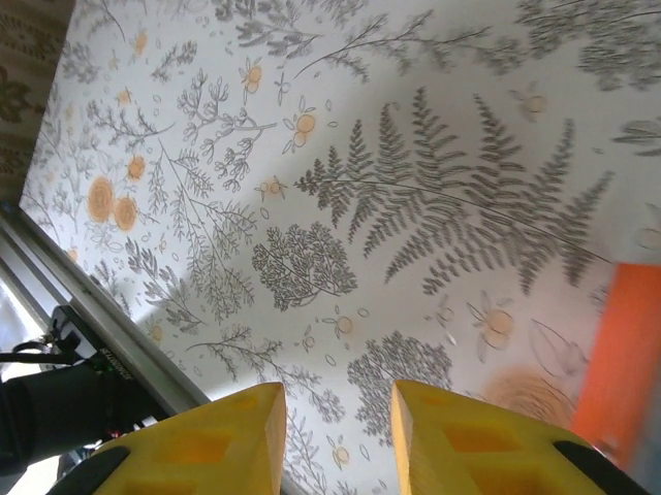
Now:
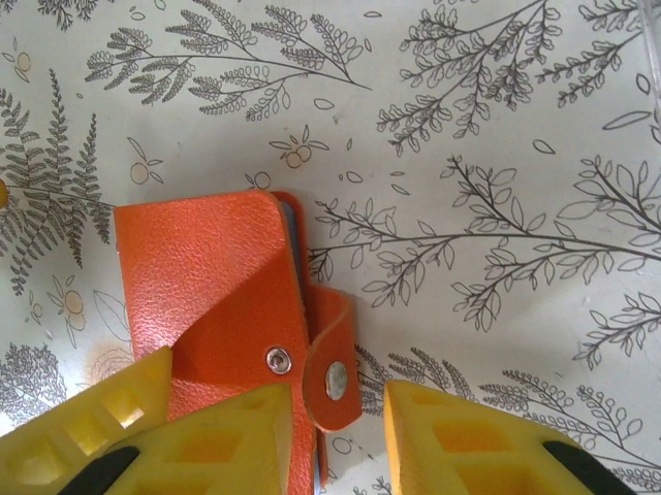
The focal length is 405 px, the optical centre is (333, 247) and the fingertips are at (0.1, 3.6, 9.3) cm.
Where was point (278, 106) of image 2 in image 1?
out of view
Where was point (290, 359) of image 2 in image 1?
out of view
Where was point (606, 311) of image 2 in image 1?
out of view
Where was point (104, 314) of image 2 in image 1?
[537, 344]
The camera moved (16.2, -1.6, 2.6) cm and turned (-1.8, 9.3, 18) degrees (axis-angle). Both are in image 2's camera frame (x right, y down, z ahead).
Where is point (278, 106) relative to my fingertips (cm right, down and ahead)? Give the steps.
In image 1: out of view, so can't triangulate
Depth: about 12.5 cm
Right of the camera = (x - centre x) * depth / focal length = (278 - 333) * 12.5 / 405 = -1.7 cm
Down from the camera = (y - centre y) * depth / focal length = (106 - 247) * 12.5 / 405 = -4.4 cm
From the fingertips = (right, down, depth) - fingertips = (-1.7, -4.4, 12.5) - (0.1, 3.6, 9.3) = (-1.8, -8.0, 3.2) cm
Between the fingers? no
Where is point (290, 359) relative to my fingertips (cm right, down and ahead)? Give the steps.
In image 1: out of view, so can't triangulate
Depth: about 11.6 cm
Right of the camera = (x - centre x) * depth / focal length = (290 - 333) * 11.6 / 405 = -1.2 cm
Down from the camera = (y - centre y) * depth / focal length = (359 - 247) * 11.6 / 405 = 3.2 cm
From the fingertips = (right, down, depth) - fingertips = (-1.2, 3.2, 11.6) - (0.1, 3.6, 9.3) = (-1.3, -0.4, 2.3) cm
Between the fingers? no
